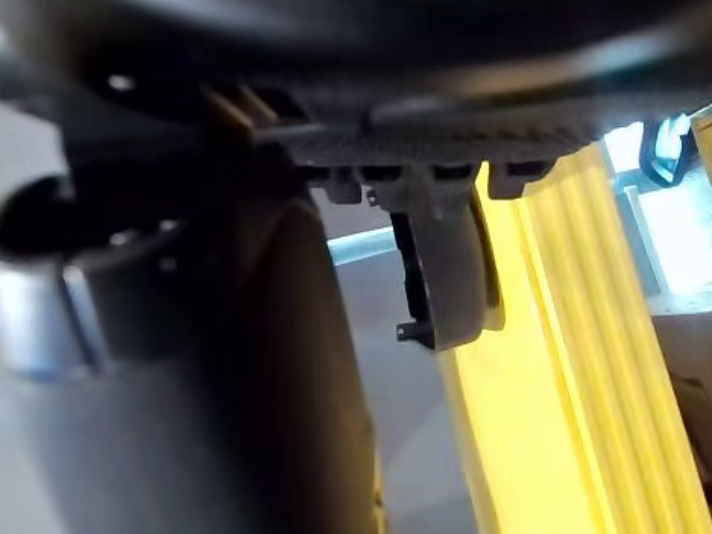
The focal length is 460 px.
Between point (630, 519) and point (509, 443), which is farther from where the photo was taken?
point (509, 443)

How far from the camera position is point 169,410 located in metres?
0.05

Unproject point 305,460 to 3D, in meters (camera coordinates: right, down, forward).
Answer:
(-0.006, 0.024, 0.060)

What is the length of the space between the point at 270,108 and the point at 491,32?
30mm

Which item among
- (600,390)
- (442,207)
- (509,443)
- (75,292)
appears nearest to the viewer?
(75,292)

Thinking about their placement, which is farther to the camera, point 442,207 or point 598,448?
point 598,448

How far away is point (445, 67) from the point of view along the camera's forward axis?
0.185ft

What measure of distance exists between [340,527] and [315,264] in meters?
0.04

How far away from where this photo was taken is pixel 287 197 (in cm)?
6.2

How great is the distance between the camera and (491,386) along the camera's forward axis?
0.36m

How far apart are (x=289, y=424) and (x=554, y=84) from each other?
0.180ft

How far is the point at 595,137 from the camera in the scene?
0.07 m

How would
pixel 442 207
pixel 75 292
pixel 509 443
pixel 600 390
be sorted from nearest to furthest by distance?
pixel 75 292, pixel 442 207, pixel 600 390, pixel 509 443

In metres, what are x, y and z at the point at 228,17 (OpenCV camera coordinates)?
(-0.015, -0.029, 0.051)

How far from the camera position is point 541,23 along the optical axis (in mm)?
53

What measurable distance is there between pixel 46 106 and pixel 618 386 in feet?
0.66

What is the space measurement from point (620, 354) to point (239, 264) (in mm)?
180

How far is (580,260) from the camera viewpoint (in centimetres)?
18.2

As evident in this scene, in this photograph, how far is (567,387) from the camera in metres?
0.19

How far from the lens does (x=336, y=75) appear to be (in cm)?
5.5

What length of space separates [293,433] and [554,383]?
0.17m

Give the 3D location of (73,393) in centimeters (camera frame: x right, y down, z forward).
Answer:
(-3.0, 1.3, 5.1)

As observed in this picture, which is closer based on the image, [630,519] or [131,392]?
[131,392]
